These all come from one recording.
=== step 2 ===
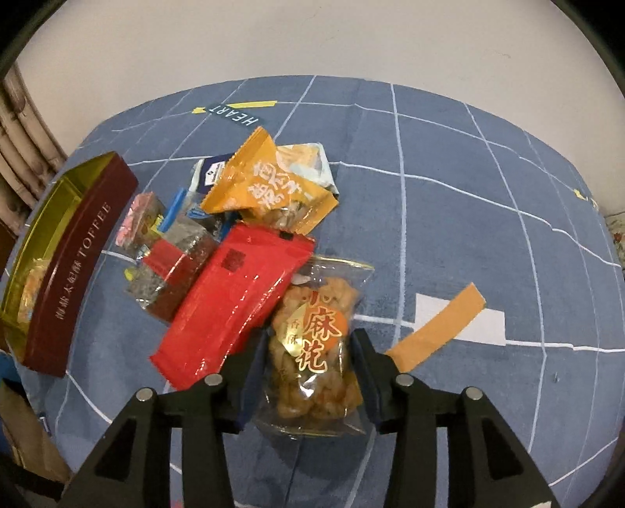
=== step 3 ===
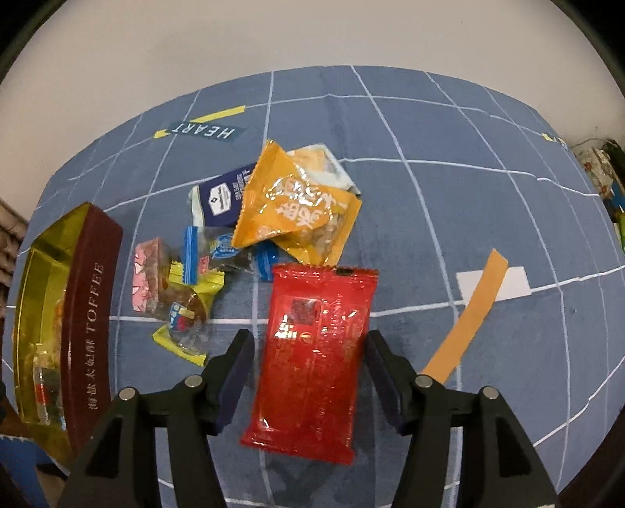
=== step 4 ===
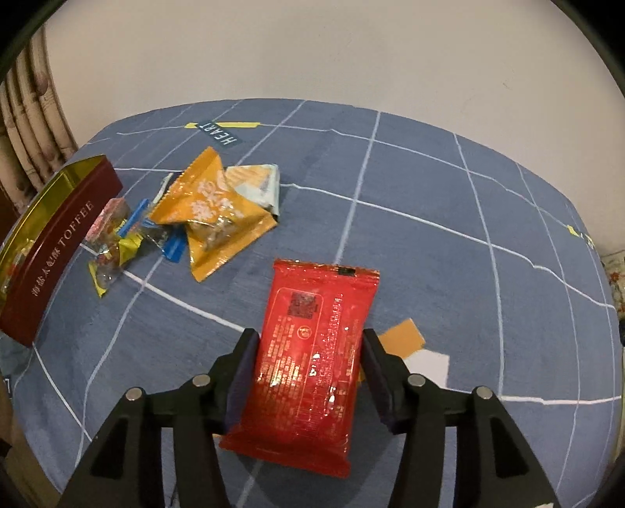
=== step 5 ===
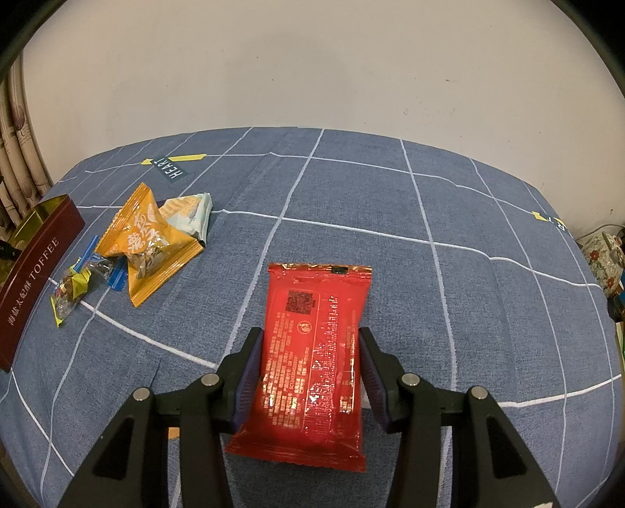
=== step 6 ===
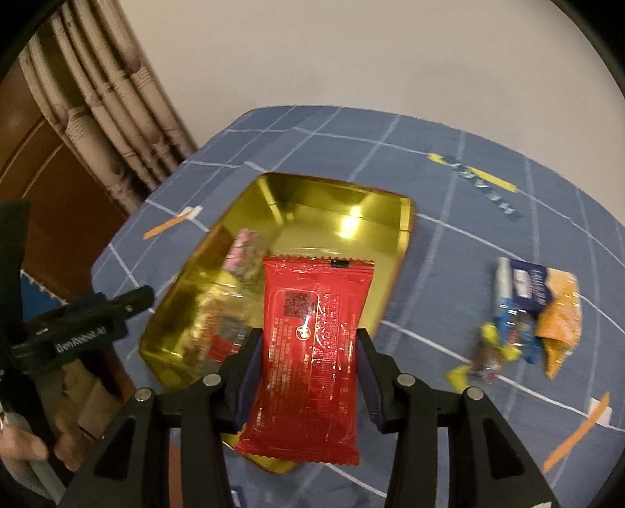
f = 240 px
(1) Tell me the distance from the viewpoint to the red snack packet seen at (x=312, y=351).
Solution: about 10.5 cm
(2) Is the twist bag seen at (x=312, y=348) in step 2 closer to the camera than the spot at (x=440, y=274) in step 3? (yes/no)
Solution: yes
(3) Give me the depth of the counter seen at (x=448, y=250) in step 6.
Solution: about 20.8 cm
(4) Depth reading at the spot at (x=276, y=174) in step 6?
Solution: about 24.9 cm
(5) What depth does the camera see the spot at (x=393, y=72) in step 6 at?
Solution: about 29.4 cm
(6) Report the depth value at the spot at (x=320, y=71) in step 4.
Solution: about 28.8 cm
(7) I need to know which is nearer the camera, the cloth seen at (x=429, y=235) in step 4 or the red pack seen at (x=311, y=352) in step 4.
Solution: the red pack
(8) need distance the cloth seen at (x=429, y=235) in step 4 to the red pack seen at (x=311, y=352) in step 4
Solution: about 13.0 cm
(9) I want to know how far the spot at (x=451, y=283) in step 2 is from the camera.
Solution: about 13.6 cm
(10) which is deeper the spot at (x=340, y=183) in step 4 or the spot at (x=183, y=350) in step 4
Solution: the spot at (x=340, y=183) in step 4
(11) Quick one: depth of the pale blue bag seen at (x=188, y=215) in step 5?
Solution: about 17.5 cm
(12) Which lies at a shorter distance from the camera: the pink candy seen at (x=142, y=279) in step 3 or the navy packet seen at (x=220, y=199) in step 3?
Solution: the pink candy
